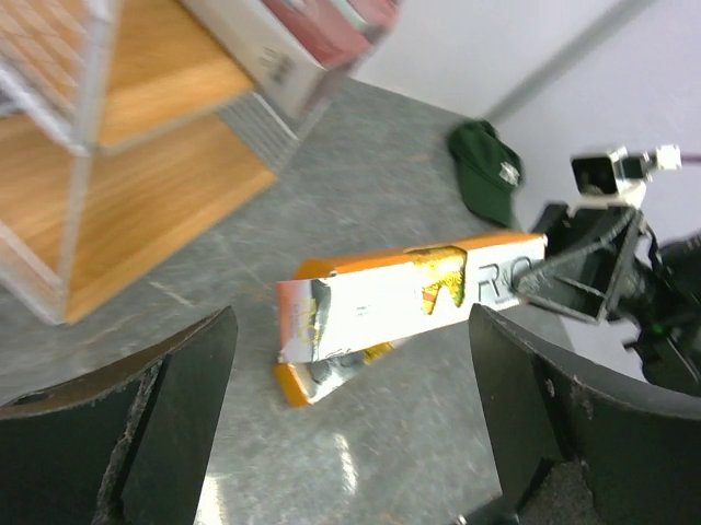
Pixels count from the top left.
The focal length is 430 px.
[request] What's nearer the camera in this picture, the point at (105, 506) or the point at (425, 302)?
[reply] The point at (105, 506).
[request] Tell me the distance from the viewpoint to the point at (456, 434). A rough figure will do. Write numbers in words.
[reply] Fifty-six centimetres.
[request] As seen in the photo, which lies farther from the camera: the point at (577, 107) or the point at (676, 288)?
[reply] The point at (577, 107).
